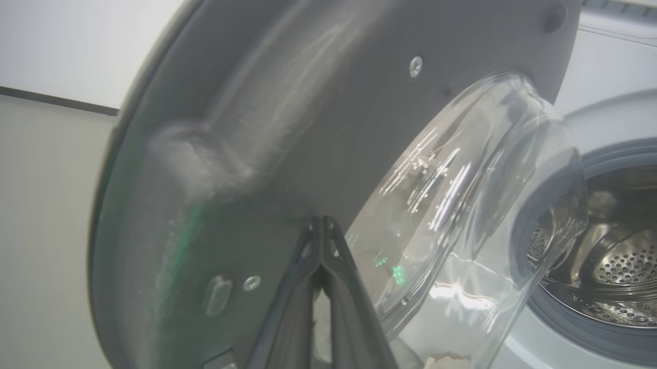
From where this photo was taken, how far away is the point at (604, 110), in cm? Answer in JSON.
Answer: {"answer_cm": 30.0}
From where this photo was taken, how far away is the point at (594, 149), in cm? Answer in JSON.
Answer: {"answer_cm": 31.5}
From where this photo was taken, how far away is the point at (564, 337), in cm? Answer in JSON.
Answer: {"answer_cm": 38.3}
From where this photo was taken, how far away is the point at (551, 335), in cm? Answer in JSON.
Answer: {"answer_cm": 39.5}
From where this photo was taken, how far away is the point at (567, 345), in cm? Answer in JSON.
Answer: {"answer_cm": 38.0}
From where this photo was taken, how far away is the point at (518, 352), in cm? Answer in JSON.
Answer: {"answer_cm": 42.5}
